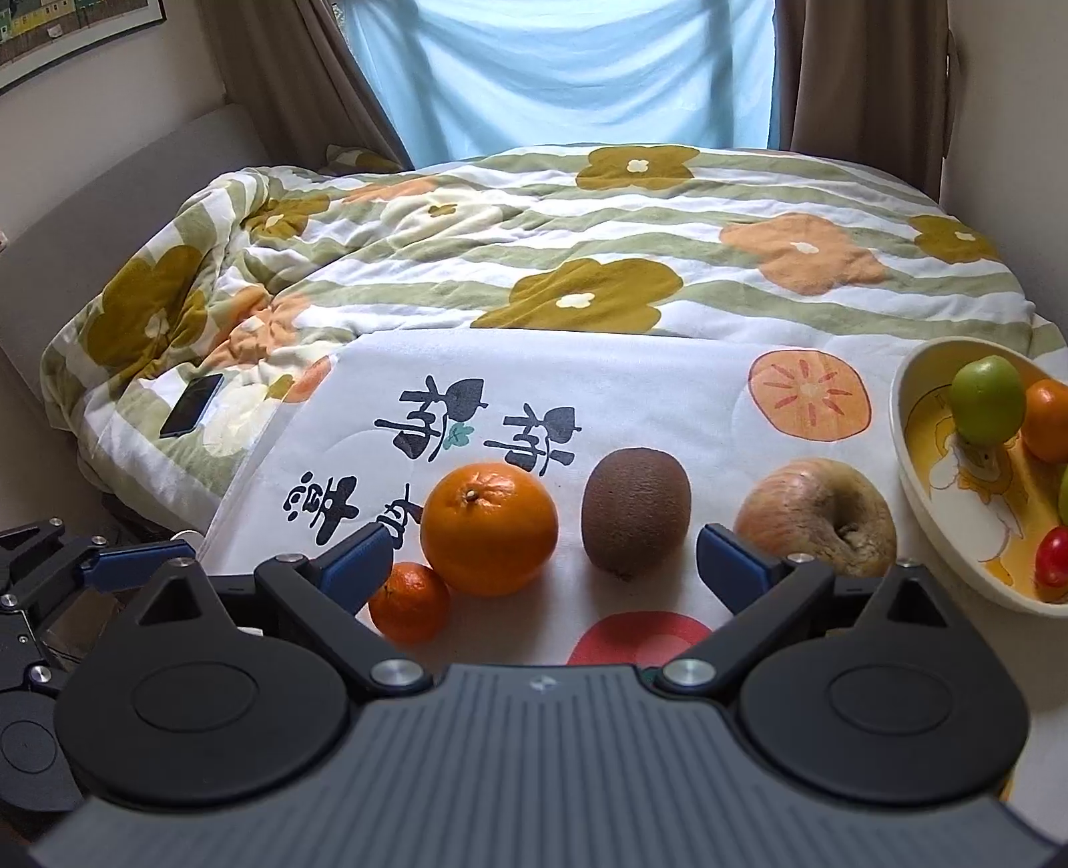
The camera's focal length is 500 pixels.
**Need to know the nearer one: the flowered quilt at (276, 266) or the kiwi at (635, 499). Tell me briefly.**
The kiwi, I think.

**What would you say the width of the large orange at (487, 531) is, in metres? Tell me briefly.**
0.058 meters

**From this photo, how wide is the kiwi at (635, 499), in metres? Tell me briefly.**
About 0.047 meters.

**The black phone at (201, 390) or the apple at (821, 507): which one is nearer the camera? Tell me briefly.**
Looks like the apple.

